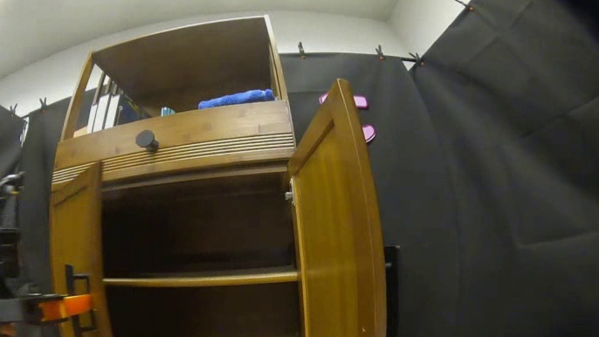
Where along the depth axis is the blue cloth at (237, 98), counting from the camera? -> Approximately 63.7 centimetres.
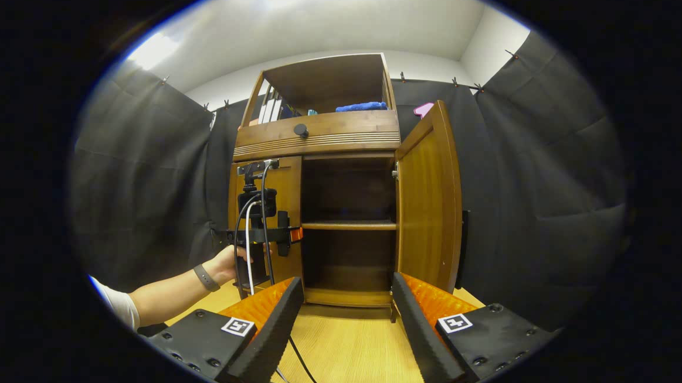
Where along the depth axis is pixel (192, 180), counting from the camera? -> Approximately 102.4 centimetres.
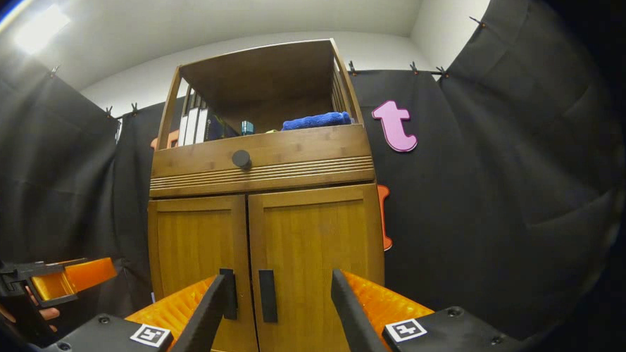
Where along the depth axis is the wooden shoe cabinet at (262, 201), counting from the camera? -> Approximately 48.2 centimetres.
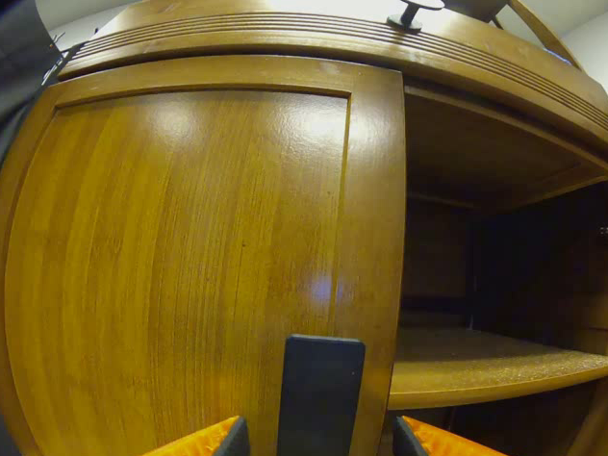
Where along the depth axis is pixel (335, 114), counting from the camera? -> Approximately 16.5 centimetres.
